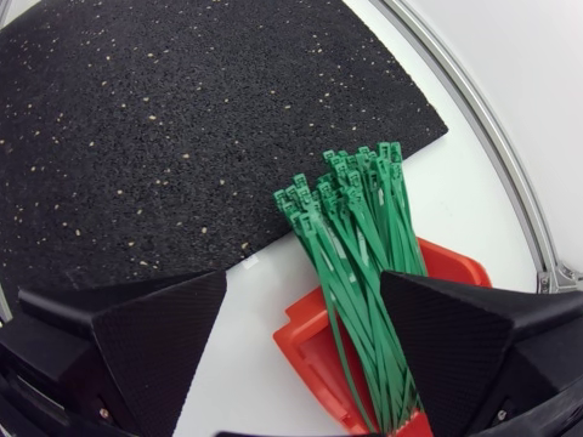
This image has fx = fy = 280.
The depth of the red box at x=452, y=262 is 181 mm.
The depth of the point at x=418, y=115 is 316 mm.
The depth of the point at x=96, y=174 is 219 mm.
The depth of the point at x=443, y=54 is 333 mm.
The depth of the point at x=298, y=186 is 191 mm.
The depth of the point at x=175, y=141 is 243 mm.
